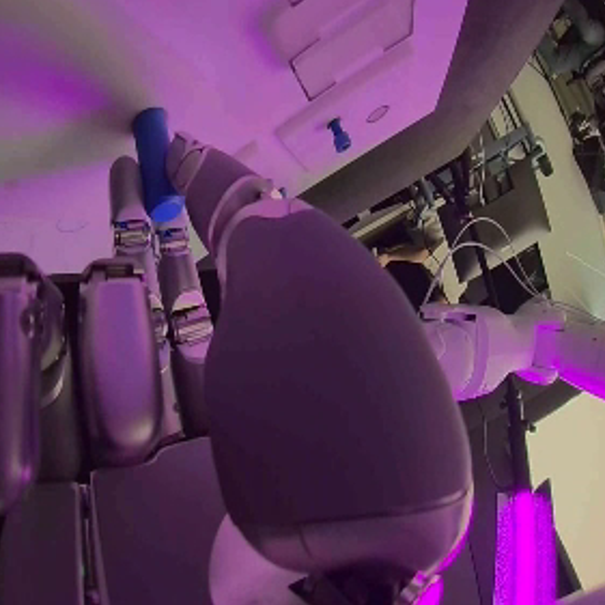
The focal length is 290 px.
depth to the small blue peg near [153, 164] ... 4.3 inches
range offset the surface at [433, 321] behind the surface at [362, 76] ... 7.7 inches
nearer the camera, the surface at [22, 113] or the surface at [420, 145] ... the surface at [22, 113]
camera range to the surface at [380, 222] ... 74.6 inches
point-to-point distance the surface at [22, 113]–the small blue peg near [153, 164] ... 2.6 inches
